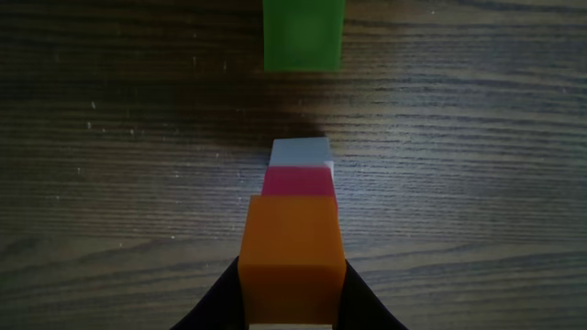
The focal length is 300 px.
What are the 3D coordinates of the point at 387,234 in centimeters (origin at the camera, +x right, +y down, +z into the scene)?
(5.6, 3.8, 16.4)

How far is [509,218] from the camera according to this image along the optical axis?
157 mm

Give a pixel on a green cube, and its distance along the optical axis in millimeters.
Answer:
[303,35], 97 millimeters

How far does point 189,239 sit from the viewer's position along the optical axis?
0.169 m

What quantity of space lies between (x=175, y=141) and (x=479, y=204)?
15.8cm

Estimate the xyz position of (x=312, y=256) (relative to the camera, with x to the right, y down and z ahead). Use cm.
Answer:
(0.7, 2.4, 7.9)

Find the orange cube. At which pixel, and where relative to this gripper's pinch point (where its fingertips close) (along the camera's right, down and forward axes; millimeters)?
(291,253), offset (1, -12, -17)

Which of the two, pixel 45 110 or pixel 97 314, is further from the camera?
pixel 97 314

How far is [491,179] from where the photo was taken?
5.80 inches

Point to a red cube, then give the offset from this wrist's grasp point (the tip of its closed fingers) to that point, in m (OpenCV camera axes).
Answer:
(299,181), offset (0.004, -0.030, 0.014)

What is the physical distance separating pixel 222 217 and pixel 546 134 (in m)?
0.163

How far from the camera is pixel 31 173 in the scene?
15.3 cm

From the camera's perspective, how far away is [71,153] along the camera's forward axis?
0.147m

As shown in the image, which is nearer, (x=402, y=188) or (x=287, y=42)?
(x=287, y=42)

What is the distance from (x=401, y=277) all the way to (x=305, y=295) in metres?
0.122

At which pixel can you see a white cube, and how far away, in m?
[300, 151], 0.129 m

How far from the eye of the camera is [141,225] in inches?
6.53

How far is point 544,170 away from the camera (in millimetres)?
145

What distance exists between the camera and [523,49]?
12.1 centimetres

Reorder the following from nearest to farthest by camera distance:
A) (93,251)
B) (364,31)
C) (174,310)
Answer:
(364,31) → (93,251) → (174,310)

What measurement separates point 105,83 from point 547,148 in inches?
8.11
